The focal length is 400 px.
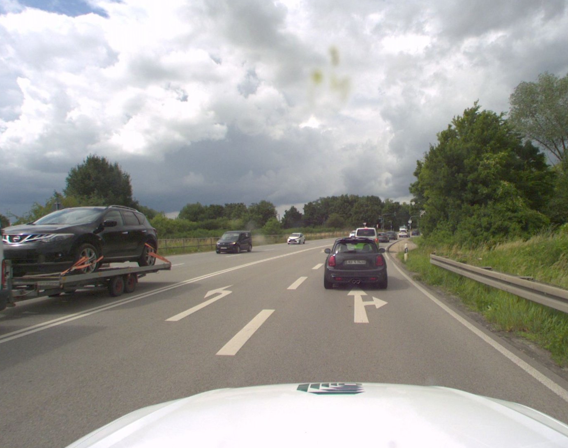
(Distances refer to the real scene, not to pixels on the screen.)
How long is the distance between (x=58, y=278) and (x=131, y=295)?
1.85 meters

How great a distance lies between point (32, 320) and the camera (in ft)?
25.3

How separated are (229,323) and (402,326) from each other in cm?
292

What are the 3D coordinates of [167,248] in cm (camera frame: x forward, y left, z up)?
(1295, 359, -76)

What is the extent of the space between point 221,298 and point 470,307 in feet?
18.3

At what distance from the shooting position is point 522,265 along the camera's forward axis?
34.6 feet

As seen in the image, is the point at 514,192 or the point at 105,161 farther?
the point at 105,161

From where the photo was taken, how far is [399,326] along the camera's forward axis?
633cm

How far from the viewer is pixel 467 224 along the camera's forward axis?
78.9 ft

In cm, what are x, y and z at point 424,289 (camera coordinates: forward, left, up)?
(1031, -381, -174)

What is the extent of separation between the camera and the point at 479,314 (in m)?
7.03

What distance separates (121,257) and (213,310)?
3.61 m

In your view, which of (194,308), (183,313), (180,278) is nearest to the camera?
(183,313)

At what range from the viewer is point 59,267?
9.27 m

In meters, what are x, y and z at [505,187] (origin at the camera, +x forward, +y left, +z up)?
(24.18, -14.20, 2.32)

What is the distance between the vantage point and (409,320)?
6763 millimetres

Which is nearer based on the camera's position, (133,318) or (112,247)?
(133,318)

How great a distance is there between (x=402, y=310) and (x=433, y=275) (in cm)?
473

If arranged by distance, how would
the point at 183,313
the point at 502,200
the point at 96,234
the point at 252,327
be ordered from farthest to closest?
the point at 502,200 > the point at 96,234 > the point at 183,313 > the point at 252,327

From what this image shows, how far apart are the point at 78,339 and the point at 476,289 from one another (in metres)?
7.66

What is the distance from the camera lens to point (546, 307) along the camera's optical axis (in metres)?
5.60

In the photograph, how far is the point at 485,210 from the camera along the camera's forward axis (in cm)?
2383
